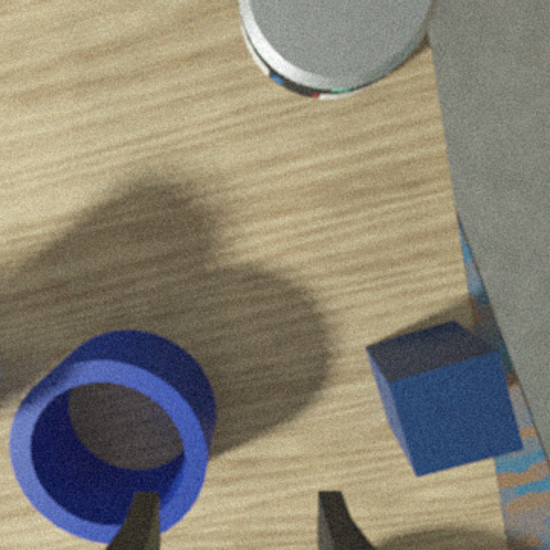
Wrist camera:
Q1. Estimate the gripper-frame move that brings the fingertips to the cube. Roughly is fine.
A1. The cube is 4 inches to the right, 0 inches up and 3 inches forward.

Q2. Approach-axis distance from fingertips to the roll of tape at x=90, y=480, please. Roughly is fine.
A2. Around 5 inches forward.

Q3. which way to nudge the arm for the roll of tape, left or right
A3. Should be left.

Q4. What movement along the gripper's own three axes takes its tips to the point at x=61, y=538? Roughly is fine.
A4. Head 4 inches to the left, 5 inches down and 6 inches forward.

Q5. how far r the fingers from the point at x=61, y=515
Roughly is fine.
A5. Estimated at 6 inches.

